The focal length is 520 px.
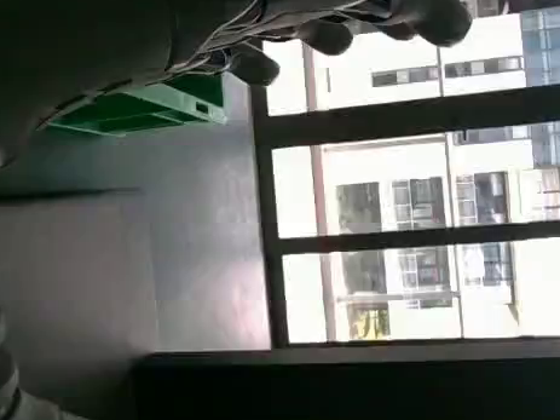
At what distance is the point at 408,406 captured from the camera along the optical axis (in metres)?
0.386

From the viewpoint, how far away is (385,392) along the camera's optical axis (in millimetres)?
393

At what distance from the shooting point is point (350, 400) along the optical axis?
1.319 ft

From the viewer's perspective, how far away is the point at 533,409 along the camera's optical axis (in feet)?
1.167

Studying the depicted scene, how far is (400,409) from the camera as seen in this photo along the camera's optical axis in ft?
1.273

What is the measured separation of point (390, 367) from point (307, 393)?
0.069 metres

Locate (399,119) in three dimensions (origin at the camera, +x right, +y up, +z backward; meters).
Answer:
(0.530, 0.399, -2.213)

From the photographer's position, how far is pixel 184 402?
0.446 m

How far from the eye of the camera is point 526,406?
358 millimetres

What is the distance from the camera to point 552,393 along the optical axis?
1.153 ft

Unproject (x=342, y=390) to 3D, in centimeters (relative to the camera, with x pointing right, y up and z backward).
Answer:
(5.0, -14.0, -40.4)

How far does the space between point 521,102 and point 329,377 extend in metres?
1.972

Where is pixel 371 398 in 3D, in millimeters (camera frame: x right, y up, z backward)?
(72, -145, -396)

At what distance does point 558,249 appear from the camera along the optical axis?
2.071m

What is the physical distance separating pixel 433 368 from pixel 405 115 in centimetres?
194.7
